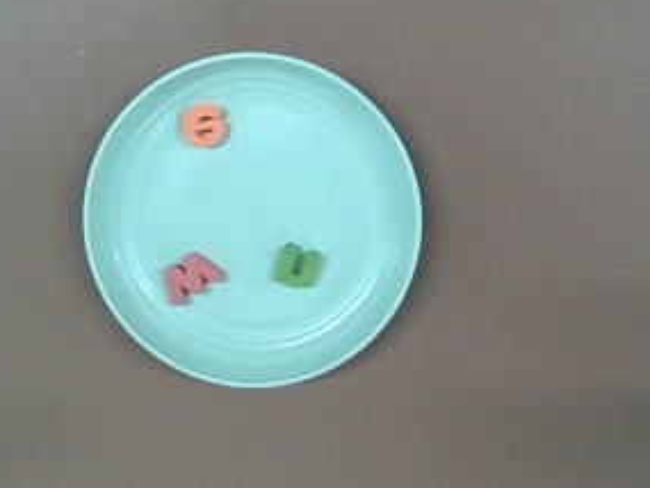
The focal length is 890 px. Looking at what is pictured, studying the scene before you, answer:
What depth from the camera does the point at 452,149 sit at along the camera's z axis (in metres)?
0.530

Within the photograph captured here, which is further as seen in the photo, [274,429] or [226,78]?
[274,429]

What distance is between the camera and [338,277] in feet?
1.767

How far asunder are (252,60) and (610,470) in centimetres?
33.8

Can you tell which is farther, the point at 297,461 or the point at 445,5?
the point at 297,461

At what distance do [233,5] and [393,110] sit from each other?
11.4cm

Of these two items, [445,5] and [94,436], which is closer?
[445,5]

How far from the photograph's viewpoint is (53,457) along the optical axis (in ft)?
1.884

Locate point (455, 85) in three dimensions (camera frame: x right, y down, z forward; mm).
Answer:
(78, -95, 524)

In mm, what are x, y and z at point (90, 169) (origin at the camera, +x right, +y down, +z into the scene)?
(-144, -46, 543)

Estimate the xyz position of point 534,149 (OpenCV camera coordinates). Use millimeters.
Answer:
(127, -57, 528)

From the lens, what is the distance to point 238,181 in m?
0.532

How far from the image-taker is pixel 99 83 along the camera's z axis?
53.3cm

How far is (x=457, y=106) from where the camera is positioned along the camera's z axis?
0.526 meters

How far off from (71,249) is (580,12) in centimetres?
34.0

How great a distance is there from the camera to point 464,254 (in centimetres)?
54.0

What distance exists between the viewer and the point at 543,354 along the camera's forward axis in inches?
21.57

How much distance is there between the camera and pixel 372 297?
0.532 m

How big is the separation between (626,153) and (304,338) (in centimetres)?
22.4

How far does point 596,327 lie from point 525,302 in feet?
0.153

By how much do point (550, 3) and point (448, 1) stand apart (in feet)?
0.199
